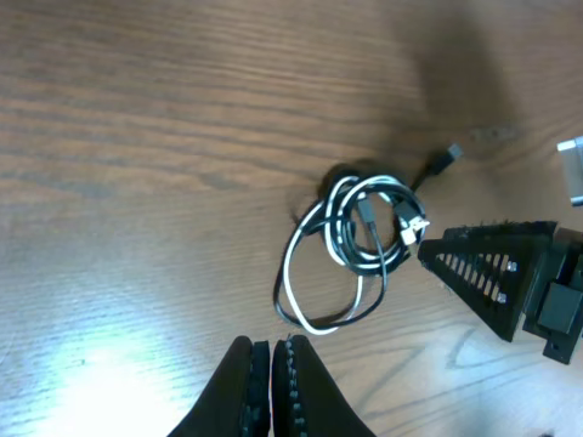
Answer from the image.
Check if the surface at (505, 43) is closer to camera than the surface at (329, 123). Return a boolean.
false
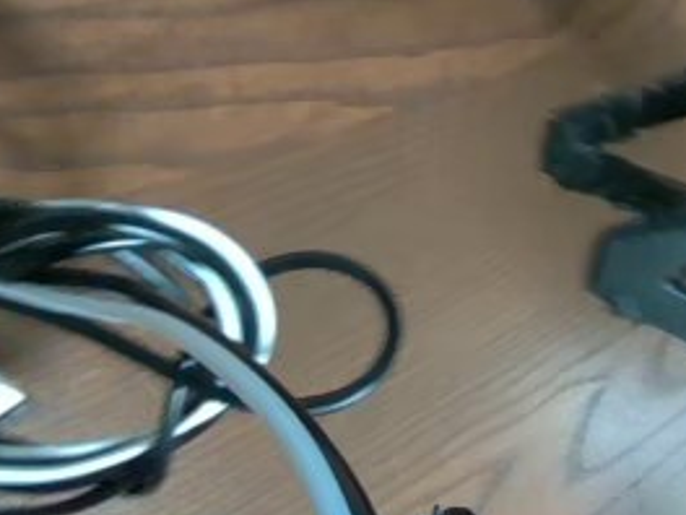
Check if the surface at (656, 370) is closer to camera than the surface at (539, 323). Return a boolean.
false
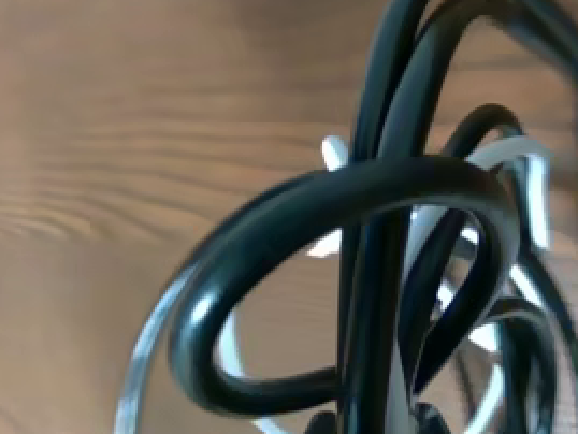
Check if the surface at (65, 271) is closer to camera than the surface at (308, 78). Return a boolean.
false
